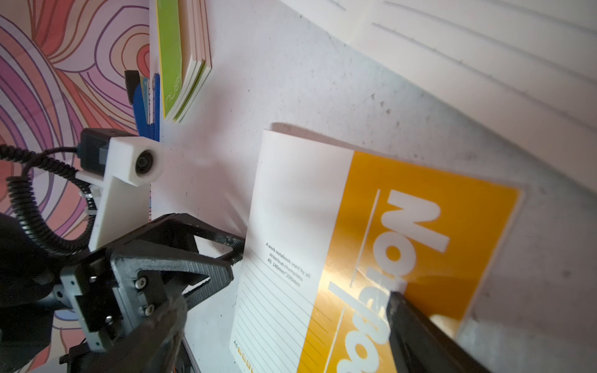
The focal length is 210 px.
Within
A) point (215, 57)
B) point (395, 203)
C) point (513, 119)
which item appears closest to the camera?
point (513, 119)

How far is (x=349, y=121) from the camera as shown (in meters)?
0.115

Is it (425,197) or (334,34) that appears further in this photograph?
(334,34)

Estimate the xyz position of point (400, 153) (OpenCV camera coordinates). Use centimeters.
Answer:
(5.1, -1.4, 9.7)

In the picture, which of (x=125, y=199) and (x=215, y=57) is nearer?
(x=125, y=199)

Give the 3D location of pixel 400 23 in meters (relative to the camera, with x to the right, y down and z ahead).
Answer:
(0.050, -0.069, 0.094)

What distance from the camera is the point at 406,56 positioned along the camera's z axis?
9.3 cm

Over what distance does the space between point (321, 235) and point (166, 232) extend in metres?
0.152

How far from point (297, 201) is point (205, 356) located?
28.1 centimetres

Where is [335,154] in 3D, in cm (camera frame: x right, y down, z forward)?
(2.7, -1.8, 12.3)

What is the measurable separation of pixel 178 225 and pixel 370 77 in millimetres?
197

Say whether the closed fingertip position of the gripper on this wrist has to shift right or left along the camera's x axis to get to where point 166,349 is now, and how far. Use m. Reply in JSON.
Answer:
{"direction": "left", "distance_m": 0.049}

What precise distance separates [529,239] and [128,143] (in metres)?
0.223

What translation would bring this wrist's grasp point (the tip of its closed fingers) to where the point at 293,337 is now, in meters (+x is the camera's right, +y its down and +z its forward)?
(0.002, 0.053, 0.058)

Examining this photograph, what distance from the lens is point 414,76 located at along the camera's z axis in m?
0.091

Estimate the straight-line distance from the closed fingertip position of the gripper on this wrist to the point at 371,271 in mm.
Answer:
45

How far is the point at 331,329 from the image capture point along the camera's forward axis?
127 millimetres

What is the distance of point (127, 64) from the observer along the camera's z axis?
56.7cm

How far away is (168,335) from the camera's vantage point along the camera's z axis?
0.081 m

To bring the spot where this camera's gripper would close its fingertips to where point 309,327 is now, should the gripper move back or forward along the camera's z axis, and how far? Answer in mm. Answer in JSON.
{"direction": "forward", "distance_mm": 46}

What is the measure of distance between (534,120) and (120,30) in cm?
80.3

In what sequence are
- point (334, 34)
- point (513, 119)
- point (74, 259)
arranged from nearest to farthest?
point (513, 119), point (334, 34), point (74, 259)

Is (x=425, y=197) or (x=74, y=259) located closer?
(x=425, y=197)

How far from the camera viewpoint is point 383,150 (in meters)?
0.102

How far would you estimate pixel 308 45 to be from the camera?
0.447 feet

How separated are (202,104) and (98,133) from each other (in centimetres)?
14.2

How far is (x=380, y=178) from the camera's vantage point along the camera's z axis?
0.104 meters
